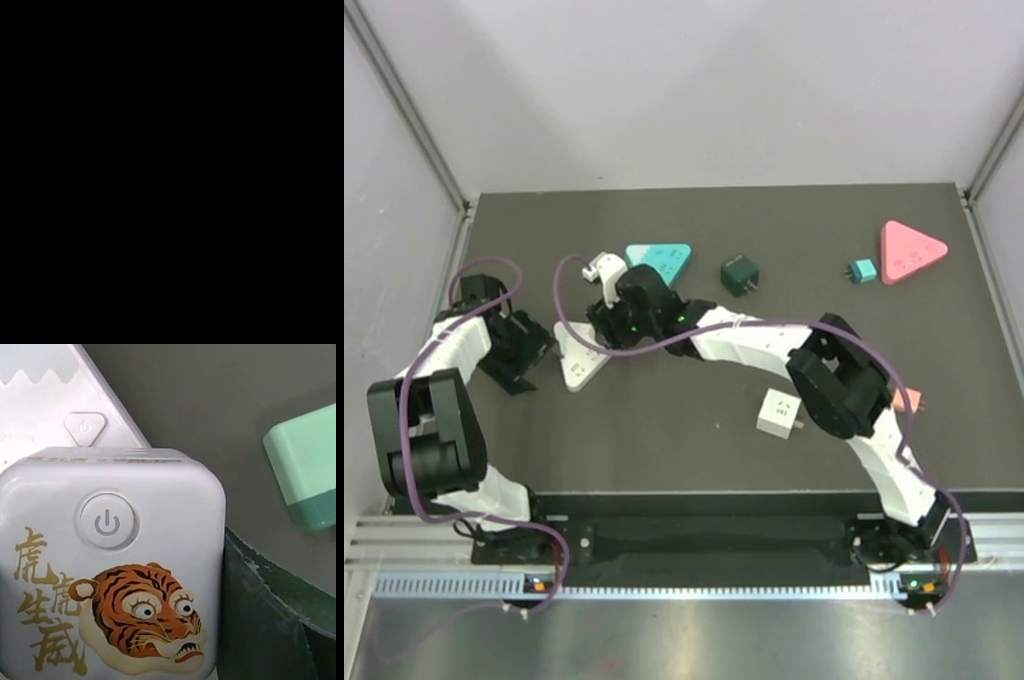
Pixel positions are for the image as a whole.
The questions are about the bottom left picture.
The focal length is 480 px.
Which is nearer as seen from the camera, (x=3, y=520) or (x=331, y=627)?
(x=331, y=627)

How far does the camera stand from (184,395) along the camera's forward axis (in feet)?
0.706

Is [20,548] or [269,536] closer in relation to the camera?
[20,548]

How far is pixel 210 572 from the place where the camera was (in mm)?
116

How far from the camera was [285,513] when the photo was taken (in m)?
0.214

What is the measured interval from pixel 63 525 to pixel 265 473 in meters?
0.126

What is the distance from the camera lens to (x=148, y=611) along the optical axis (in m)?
0.114

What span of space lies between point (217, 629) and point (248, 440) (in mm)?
115

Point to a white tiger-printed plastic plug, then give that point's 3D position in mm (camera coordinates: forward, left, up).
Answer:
(107,538), at (111, 14, -6)

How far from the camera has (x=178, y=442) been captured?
215 millimetres

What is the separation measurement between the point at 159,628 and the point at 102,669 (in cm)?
1.7

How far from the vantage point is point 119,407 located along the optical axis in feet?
0.578

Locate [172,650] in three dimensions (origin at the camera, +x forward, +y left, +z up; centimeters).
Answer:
(11.5, -0.1, -3.2)

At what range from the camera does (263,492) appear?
214 millimetres

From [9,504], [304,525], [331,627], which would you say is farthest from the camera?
[304,525]

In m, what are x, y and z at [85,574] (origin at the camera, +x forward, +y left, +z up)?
(0.111, 0.019, -0.014)

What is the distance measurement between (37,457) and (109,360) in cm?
11.1

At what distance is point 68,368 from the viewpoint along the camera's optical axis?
6.65 inches
